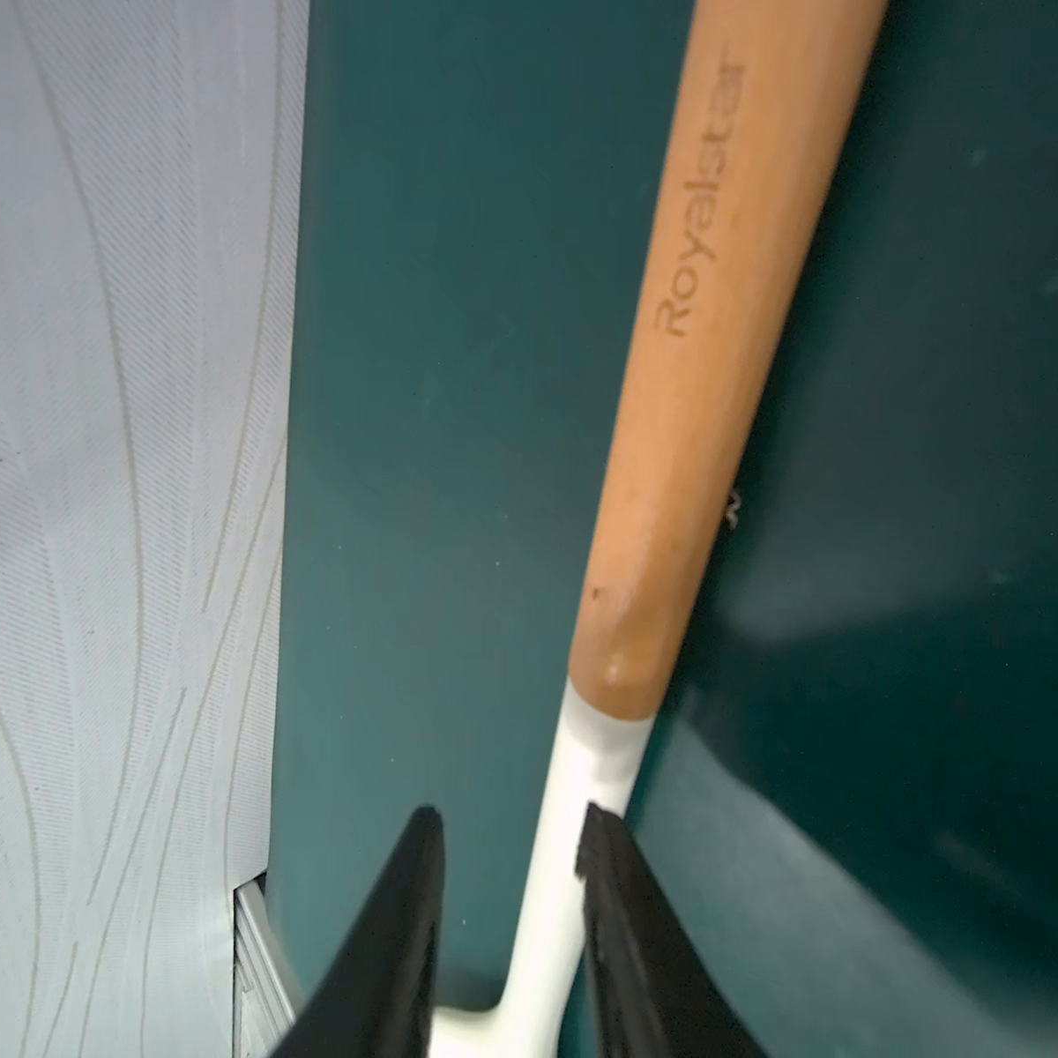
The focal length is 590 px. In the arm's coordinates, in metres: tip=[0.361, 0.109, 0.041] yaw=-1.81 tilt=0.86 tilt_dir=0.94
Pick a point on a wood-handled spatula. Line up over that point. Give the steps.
Wood-handled spatula: pixel (711, 365)
Spot straight below the gripper: (581, 797)
Offset right in the picture: about 0.021 m
Offset up in the picture: about 0.070 m
Picture right, in the arm's axes = (cos(yaw), sin(yaw)) = (cos(-1.81), sin(-1.81)) = (-0.237, -0.972)
Picture up, in the arm's axes = (-sin(yaw), cos(yaw)) = (0.972, -0.237)
Move = offset right * picture right + offset up * picture up = 0.021 * (-0.237, -0.972) + 0.070 * (0.972, -0.237) = (0.063, -0.037) m
New position = tip + move = (0.361, 0.109) + (0.063, -0.037) = (0.424, 0.072) m
Length of the move = sqrt(0.063^2 + (-0.037)^2) = 0.073 m
Lined up before moving (within 0.02 m)? 0.073 >= 0.02, so no
